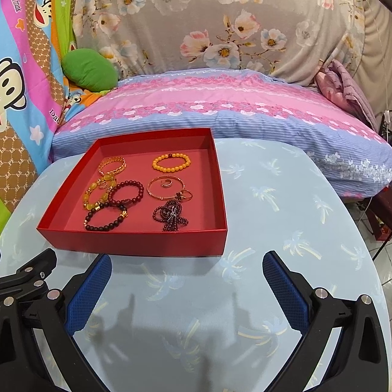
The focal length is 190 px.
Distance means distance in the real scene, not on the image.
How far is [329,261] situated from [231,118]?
1.232 feet

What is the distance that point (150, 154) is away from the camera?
37.4cm

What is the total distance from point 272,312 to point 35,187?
51.8 cm

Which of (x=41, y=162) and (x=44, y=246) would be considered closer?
(x=44, y=246)

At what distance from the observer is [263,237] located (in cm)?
22.2

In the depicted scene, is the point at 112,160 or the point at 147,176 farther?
the point at 112,160

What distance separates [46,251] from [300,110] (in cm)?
71.5

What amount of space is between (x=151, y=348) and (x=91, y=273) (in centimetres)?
12.3

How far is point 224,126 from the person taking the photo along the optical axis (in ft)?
1.42

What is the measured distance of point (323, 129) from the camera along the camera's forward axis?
16.64 inches

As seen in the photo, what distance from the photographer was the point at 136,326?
149 millimetres

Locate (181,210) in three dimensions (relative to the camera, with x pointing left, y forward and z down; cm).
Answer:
(1.9, 24.8, 1.9)

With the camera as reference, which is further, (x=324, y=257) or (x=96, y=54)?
(x=96, y=54)

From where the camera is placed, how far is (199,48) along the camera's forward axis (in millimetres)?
861

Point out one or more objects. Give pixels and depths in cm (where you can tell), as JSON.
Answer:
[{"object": "shallow red tray", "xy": [132, 241], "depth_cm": 18.4}, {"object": "bunched dark red strand", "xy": [171, 215]}]

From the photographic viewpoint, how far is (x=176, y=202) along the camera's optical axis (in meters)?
0.26

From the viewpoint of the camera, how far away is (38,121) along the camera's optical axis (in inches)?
14.39

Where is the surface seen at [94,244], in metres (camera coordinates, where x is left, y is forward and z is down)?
(0.120, 0.191, 0.056)
